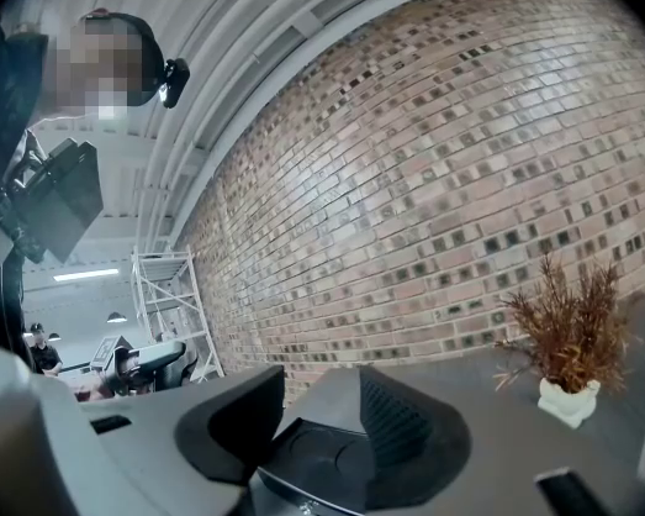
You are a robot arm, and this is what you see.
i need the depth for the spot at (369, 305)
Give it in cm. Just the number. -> 74.0
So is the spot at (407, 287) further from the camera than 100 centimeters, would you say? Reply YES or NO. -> NO
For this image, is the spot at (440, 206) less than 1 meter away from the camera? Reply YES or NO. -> YES
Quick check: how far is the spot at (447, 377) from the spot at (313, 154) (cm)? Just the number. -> 102.4
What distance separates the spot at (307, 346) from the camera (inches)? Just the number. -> 37.0
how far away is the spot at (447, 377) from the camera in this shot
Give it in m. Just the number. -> 0.388
